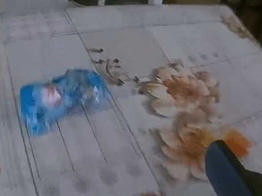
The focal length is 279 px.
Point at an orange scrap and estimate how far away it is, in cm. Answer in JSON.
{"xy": [235, 139], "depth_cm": 25.8}
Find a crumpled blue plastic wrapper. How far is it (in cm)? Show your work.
Pixel: (63, 94)
Endpoints: (19, 117), (102, 77)
Span in pixels = √((102 − 19)² + (117 − 77)²) = 92 px
True span ≈ 8.7 cm
Distance from the camera = focal length × true span / span in pixels = 279 × 8.7 / 92 = 26.4 cm
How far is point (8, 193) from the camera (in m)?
0.20
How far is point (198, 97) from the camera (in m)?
0.31
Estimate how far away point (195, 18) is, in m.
0.46
